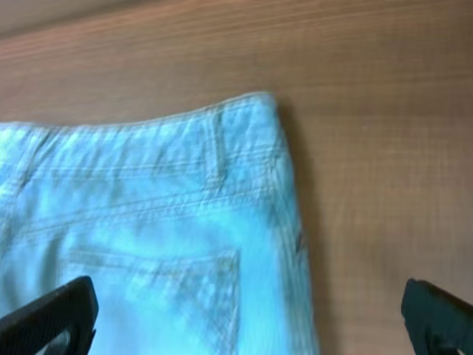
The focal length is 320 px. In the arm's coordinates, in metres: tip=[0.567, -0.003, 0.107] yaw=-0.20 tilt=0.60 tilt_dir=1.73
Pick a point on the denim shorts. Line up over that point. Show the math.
Denim shorts: pixel (144, 205)
Going straight down, the gripper lands at: (298, 254)
Error right in the picture ≈ -0.112 m
Error up in the picture ≈ 0.030 m
Picture right, in the arm's axes = (cos(yaw), sin(yaw)) = (cos(-0.20), sin(-0.20)) = (0.980, -0.199)
Picture up, in the arm's axes = (-sin(yaw), cos(yaw)) = (0.199, 0.980)
Move = error right × picture right + error up × picture up = -0.112 × (0.980, -0.199) + 0.030 × (0.199, 0.980) = (-0.104, 0.052) m
Goal = tip + move = (0.567, -0.003) + (-0.104, 0.052) = (0.463, 0.049) m
Length of the move = √((-0.104)² + 0.052²) = 0.116 m
Lined up to begin with (within 0.02 m)? 0.116 ≥ 0.02, so no
